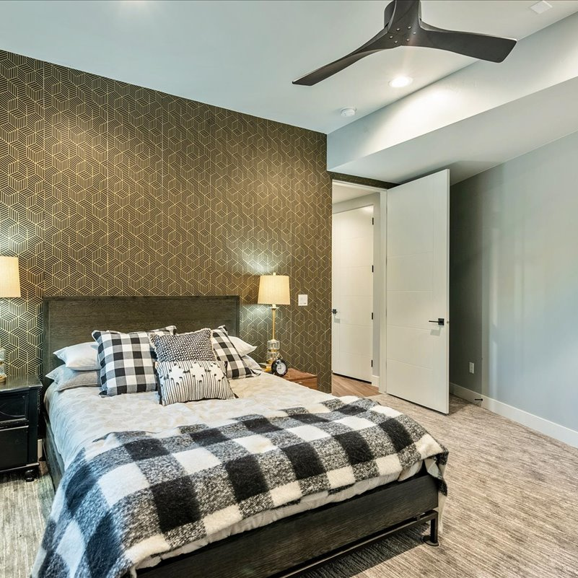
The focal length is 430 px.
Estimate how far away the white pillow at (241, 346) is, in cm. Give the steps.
Opposite edges: (229, 337), (255, 350)
True size ≈ 24.0 cm
Size in the image = √((255 - 229)² + (350 - 337)²) = 29 px
Depth = focal length · true size / size in the image = 430 · 24.0 / 29 = 355.9 cm
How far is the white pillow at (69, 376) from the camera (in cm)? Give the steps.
Opposite edges: (46, 378), (98, 371)
True size ≈ 34.1 cm
Size in the image = √((98 - 46)² + (378 - 371)²) = 52 px
Depth = focal length · true size / size in the image = 430 · 34.1 / 52 = 282.0 cm
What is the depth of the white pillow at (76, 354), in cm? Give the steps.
Opposite edges: (53, 353), (97, 349)
True size ≈ 29.5 cm
Size in the image = √((97 - 53)² + (353 - 349)²) = 44 px
Depth = focal length · true size / size in the image = 430 · 29.5 / 44 = 288.3 cm
